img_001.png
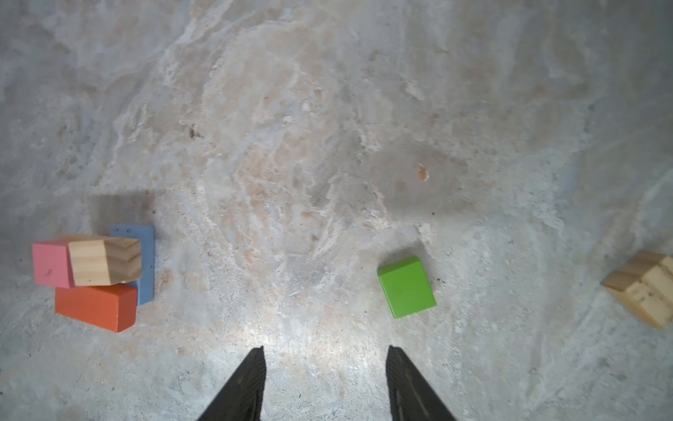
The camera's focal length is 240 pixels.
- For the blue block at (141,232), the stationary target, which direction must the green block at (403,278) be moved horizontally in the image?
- left
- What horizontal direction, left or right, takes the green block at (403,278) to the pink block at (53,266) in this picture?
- left
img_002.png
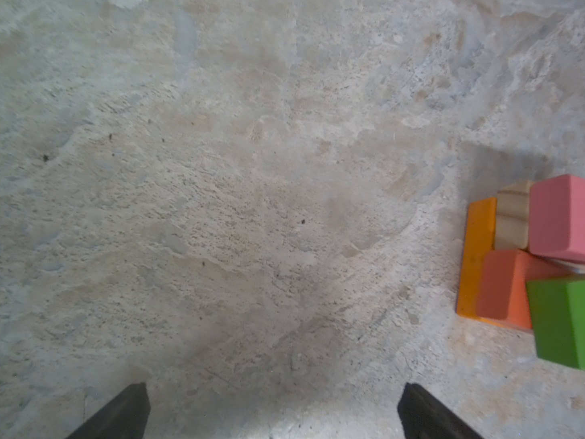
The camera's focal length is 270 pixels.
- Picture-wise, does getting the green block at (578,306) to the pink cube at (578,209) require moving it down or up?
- up
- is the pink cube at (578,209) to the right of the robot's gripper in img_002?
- yes
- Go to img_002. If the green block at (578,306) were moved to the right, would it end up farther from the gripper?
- yes
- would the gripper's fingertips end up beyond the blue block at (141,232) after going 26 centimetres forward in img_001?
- yes
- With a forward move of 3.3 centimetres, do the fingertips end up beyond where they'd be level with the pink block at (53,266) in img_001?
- no
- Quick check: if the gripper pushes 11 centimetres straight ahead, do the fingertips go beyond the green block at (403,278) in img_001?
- yes
